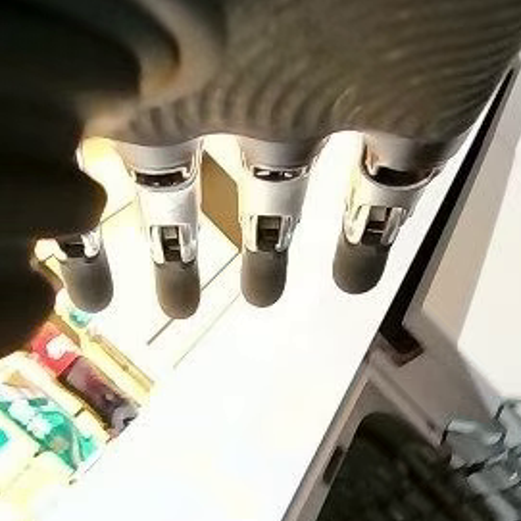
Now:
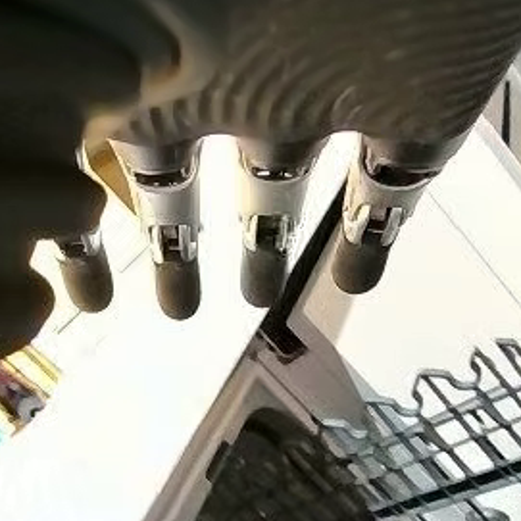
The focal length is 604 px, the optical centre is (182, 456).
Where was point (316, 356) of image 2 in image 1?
[434, 357]
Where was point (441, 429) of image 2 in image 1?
out of view
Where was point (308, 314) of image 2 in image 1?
[427, 312]
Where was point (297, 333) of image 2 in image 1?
[413, 332]
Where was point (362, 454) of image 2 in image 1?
[492, 462]
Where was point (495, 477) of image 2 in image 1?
out of view
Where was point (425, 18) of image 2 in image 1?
on the gripper
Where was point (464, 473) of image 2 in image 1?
out of view
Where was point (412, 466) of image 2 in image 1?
out of view
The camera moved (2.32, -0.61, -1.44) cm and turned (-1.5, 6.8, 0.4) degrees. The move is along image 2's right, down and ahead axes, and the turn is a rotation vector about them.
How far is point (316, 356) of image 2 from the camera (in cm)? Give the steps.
Match in image 1: (434, 357)
Lens distortion: small
With the camera's turn undone = (434, 357) rotated by (1.5, -6.8, -0.4) degrees = (354, 344)
Parallax in x = 354 − 316 = 38 px
Pixels from centre = 354 − 182 = 172 px
Depth = (focal length × move right − pixels from centre × move ahead) ÷ parallax = (604 × 2.32 − 172 × (-1.44)) ÷ 38 = (1401.28 − (-247.68)) ÷ 38 = 1648.96 ÷ 38 = 43.4 cm
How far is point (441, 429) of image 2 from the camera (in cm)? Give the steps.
Match in image 1: out of view, so can't triangulate
Depth ≈ 37.6 cm
